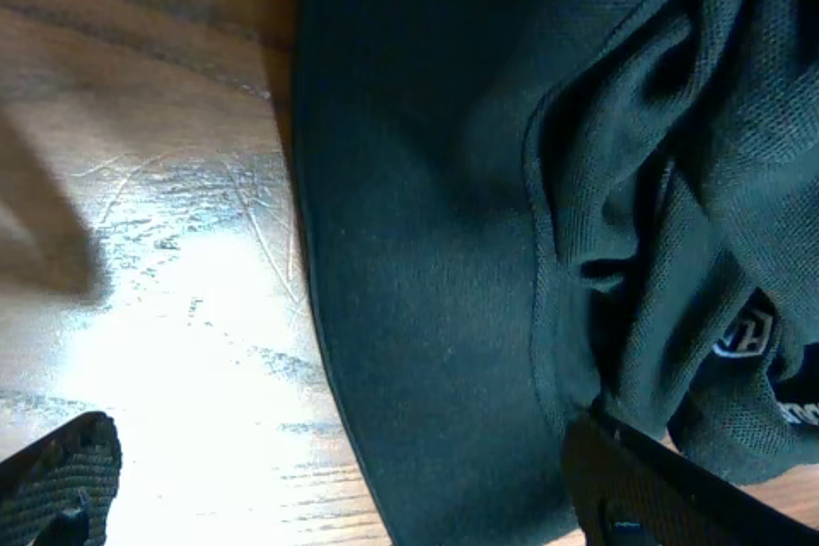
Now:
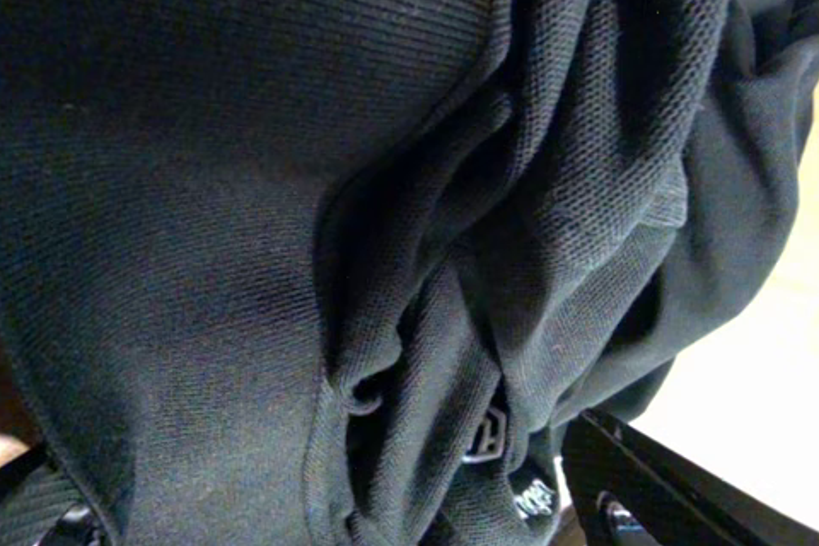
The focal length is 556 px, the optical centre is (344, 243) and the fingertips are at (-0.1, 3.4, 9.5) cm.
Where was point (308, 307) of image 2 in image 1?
[519, 202]
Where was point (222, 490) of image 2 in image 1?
[461, 355]
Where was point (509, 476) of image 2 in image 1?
[771, 375]
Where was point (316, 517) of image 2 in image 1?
[547, 396]
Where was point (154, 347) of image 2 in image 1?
[402, 238]
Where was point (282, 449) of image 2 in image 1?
[509, 326]
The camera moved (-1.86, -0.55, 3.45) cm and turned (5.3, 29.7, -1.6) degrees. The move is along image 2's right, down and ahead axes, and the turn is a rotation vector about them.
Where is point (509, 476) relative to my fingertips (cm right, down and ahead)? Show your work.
In image 1: (771, 375)
Lens distortion: small
Corrected for the turn = (771, 375) rotated by (-5.3, -29.7, 1.6) degrees = (422, 405)
Parallax in x = 422 − 509 = -87 px
Pixels from centre = 422 − 344 = 78 px
Depth = (focal length × move right − pixels from centre × move ahead) ÷ parallax = (556 × (-1.86) − 78 × 3.45) ÷ (-87) = (-1034.16 − 269.1) ÷ (-87) = -1303.26 ÷ (-87) = 15.0 cm
Right of the camera = (x − centre x) × depth ÷ focal length = (509 − 344) × 15.0 ÷ 556 = 4.5 cm
Down from the camera = (y − centre y) × depth ÷ focal length = (476 − 243) × 15.0 ÷ 556 = 6.3 cm
From the fingertips = (right, down, depth) − fingertips = (4.5, 6.3, 15.0) − (-0.1, 3.4, 9.5) = (4.6, 2.9, 5.5) cm
Would closing now pinch that exact spot? no
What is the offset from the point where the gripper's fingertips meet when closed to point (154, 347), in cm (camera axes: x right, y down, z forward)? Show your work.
In image 1: (402, 238)
Lens distortion: small
Corrected for the turn = (402, 238) rotated by (-5.3, -29.7, 1.6) degrees = (98, 290)
Parallax in y = 290 − 347 = -57 px
Pixels from centre = 290 − 243 = 47 px
Depth = (focal length × move down − pixels from centre × move ahead) ÷ parallax = (556 × (-0.55) − 47 × 3.45) ÷ (-57) = (-305.8 − 162.15) ÷ (-57) = -467.95 ÷ (-57) = 8.2 cm
Right of the camera = (x − centre x) × depth ÷ focal length = (154 − 344) × 8.2 ÷ 556 = -2.8 cm
Down from the camera = (y − centre y) × depth ÷ focal length = (347 − 243) × 8.2 ÷ 556 = 1.5 cm
From the fingertips = (right, down, depth) − fingertips = (-2.8, 1.5, 8.2) − (-0.1, 3.4, 9.5) = (-2.7, -1.9, -1.3) cm
Would closing now pinch that exact spot? no
